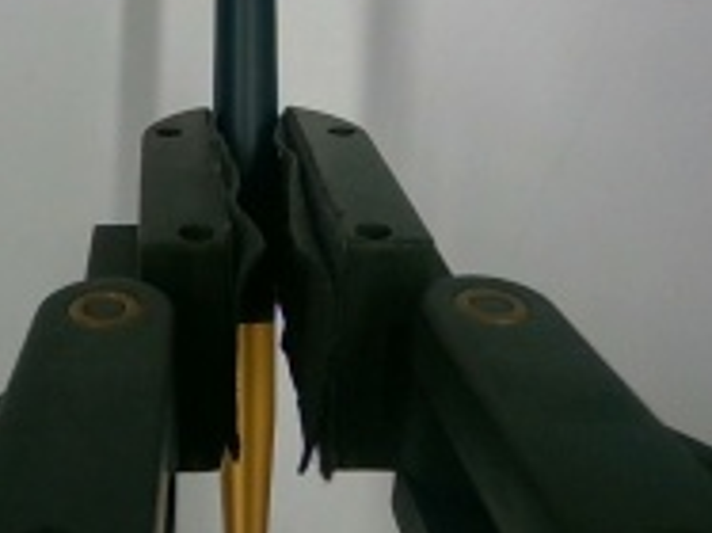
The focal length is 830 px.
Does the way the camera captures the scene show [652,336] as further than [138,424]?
Yes

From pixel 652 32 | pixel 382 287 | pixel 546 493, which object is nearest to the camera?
pixel 546 493

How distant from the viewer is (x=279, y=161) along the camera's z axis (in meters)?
0.10

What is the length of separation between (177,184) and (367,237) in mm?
21

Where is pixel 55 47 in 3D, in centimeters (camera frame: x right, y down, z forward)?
(-6.0, -4.4, 15.6)

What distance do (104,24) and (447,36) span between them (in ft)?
0.22

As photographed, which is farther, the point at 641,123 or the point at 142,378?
the point at 641,123

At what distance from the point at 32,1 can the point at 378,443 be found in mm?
117

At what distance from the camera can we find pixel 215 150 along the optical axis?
3.74 inches

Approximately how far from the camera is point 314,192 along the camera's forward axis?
9.1cm

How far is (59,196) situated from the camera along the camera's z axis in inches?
6.38

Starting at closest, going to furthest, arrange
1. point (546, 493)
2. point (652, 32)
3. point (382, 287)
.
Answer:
point (546, 493) → point (382, 287) → point (652, 32)

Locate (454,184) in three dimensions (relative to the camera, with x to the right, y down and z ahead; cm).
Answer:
(1.9, -1.7, 17.1)

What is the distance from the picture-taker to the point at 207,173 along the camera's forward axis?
0.09 metres

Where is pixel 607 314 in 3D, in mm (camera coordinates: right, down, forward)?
(49, 9, 181)

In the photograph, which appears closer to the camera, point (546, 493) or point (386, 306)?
point (546, 493)

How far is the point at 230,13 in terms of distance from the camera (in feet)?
0.31

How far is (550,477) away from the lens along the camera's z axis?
61mm

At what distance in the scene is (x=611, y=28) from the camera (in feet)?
0.55

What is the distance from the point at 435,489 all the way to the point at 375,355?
0.01 metres

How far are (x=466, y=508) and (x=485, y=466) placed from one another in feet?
0.03

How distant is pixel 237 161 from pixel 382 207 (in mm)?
22

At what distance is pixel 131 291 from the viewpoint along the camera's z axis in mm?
74
